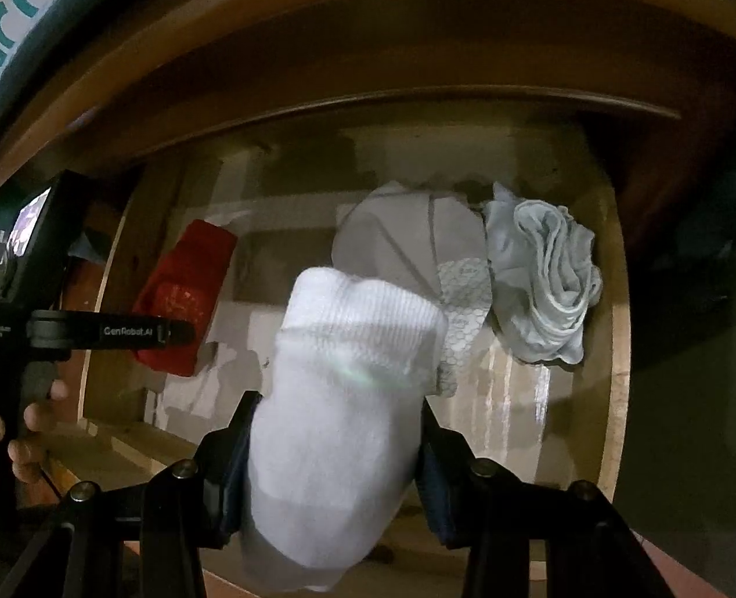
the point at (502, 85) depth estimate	10 centimetres
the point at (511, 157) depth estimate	25 centimetres
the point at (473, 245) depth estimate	19 centimetres
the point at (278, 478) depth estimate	8 centimetres
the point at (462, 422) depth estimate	21 centimetres
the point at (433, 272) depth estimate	19 centimetres
